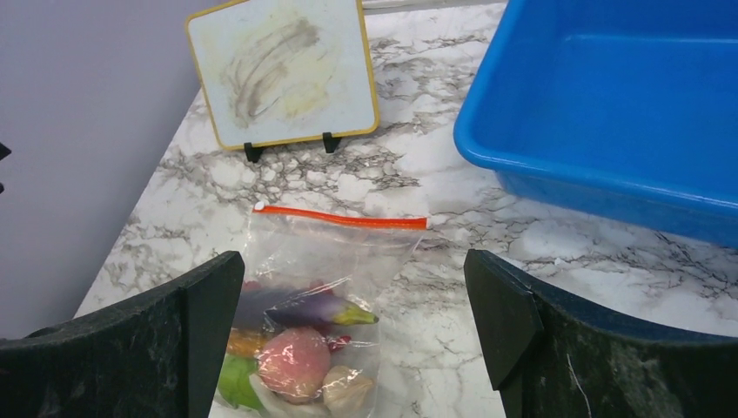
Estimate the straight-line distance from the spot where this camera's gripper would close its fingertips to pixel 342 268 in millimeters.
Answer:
345

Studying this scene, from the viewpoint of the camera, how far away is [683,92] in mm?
412

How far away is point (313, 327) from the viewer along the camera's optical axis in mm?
398

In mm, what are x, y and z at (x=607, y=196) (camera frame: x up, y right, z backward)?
(14, 209, -333)

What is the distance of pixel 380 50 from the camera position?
2.066 ft

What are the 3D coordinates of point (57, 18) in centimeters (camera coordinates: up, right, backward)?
(31.1, -50.8, -60.3)

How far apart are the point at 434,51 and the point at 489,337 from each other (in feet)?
1.79

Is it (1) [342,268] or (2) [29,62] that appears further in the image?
(2) [29,62]

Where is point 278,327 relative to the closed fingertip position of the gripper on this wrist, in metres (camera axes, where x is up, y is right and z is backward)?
(-0.107, -0.093, -0.257)

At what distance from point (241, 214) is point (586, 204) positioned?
475 mm

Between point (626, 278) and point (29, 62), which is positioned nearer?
point (626, 278)

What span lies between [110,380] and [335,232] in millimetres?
442

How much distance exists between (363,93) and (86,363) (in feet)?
1.60

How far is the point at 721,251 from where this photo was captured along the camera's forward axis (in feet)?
1.13

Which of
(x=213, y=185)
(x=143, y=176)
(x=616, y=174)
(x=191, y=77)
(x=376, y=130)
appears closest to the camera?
(x=616, y=174)

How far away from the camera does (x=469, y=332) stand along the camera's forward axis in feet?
1.31

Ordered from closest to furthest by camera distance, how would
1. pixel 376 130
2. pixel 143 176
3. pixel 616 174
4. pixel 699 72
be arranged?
pixel 616 174 < pixel 699 72 < pixel 376 130 < pixel 143 176

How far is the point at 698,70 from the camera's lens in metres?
0.42

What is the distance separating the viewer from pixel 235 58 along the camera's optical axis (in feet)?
1.86

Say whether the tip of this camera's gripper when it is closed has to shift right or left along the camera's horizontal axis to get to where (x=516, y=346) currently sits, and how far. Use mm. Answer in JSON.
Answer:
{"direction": "right", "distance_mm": 46}

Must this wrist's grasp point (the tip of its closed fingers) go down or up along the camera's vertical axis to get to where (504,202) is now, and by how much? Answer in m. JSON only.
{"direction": "up", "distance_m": 0.029}

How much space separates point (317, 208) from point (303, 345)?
21.5 centimetres

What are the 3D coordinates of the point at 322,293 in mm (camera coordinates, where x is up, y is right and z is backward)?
(-87, -53, -405)

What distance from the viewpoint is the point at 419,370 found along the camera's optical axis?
403mm

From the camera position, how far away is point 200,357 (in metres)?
0.11

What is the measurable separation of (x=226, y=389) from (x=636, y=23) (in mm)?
627

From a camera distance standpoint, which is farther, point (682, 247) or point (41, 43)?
point (41, 43)
